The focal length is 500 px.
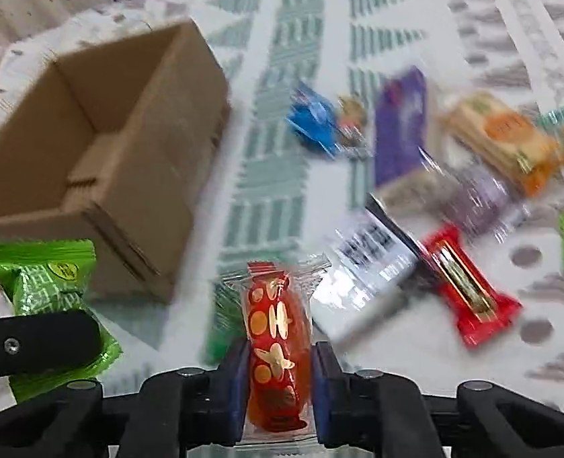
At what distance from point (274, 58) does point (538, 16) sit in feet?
0.859

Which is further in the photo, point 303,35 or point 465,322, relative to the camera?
point 303,35

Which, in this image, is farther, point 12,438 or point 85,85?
point 85,85

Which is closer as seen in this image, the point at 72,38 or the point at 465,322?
the point at 465,322

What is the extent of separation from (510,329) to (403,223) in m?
0.097

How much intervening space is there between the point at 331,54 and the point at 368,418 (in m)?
0.412

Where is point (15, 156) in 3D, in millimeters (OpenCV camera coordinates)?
(-224, -61, 375)

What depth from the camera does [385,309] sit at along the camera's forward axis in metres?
0.268

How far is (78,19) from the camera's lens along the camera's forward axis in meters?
0.727

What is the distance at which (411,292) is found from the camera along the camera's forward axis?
0.897 ft

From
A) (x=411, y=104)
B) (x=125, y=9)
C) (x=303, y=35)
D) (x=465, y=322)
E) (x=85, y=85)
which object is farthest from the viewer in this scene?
(x=125, y=9)

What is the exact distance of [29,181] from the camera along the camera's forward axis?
1.280 ft

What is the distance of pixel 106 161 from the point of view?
0.447 m

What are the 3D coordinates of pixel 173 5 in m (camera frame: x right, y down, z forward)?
(-0.151, -0.310, 0.638)

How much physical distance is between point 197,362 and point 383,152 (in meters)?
0.178

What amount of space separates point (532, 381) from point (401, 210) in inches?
5.15

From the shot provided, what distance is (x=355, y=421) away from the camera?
0.089m

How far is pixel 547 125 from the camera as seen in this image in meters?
0.317

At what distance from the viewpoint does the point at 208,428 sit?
0.088 m

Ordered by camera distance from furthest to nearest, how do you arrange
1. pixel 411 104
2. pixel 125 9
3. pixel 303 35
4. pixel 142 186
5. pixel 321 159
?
1. pixel 125 9
2. pixel 303 35
3. pixel 321 159
4. pixel 411 104
5. pixel 142 186

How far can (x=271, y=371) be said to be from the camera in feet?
0.424

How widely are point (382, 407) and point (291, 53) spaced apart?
0.439 metres

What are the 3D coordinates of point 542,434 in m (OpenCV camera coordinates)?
(0.044, 0.035, 0.072)
